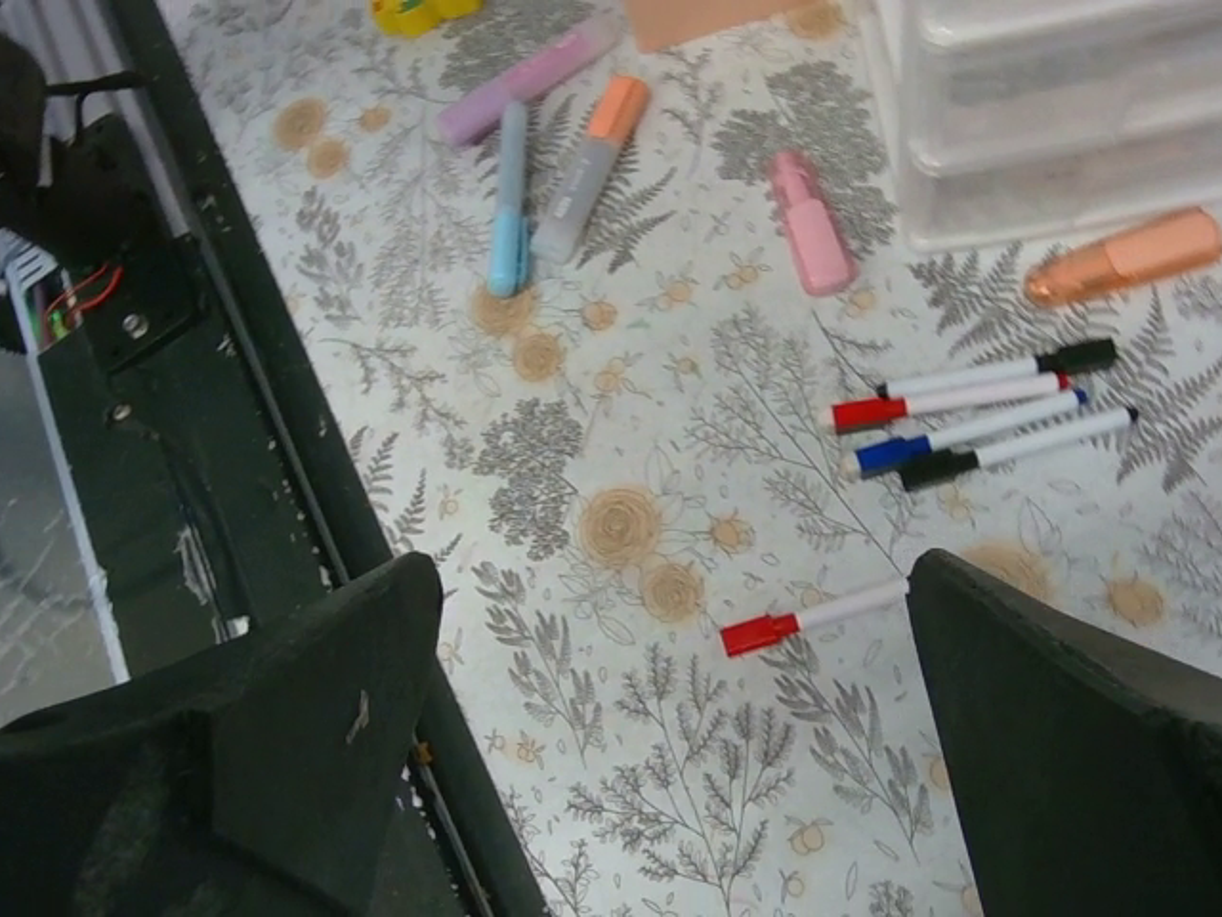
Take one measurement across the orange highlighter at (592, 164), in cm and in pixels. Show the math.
True size ≈ 11.6 cm
Edges: (546, 258), (635, 78)
Size in pixels = √((635 − 546)² + (258 − 78)²) = 201 px
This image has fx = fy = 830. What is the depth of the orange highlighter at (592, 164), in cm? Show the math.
Depth = focal length × true size / size in pixels = 830 × 11.6 / 201 = 47.9 cm
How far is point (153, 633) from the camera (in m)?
0.436
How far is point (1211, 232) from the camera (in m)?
0.368
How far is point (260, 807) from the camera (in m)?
0.086
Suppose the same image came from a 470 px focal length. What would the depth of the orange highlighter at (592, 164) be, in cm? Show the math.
Depth = focal length × true size / size in pixels = 470 × 11.6 / 201 = 27.1 cm
